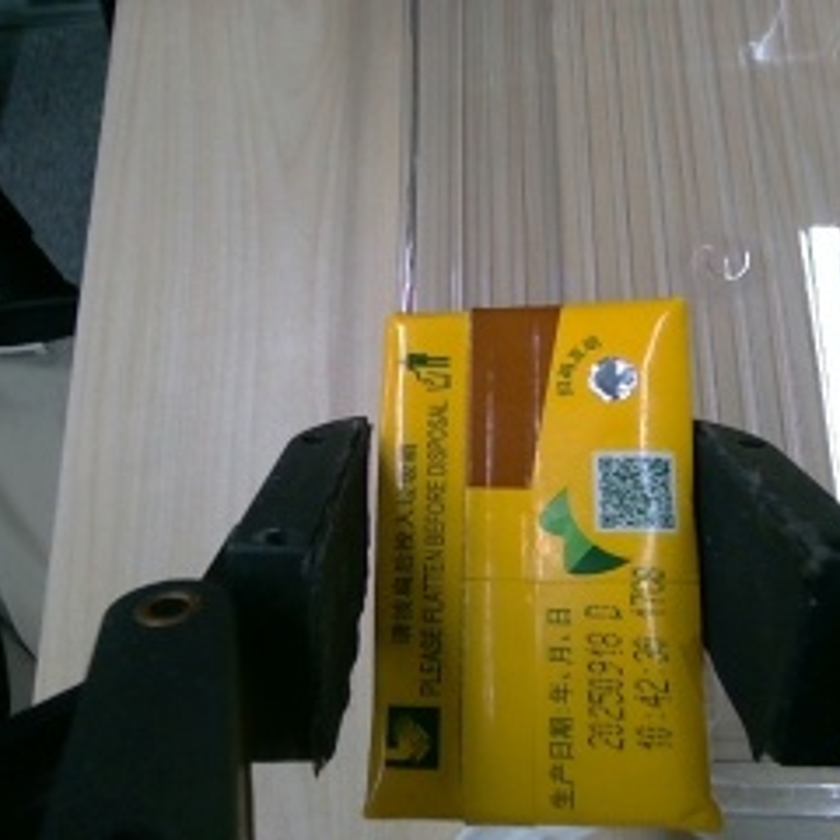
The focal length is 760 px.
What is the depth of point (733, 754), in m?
0.184
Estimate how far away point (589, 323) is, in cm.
8.1
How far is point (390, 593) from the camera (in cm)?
7.6
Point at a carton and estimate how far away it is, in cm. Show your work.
Location: (537, 526)
Edge pixels: (376, 565), (698, 565)
Span in the image = 698 - 376 = 322 px
Physical span ≈ 3.2 cm
Depth = focal length * physical span / span in the image = 760 * 3.2 / 322 = 7.6 cm
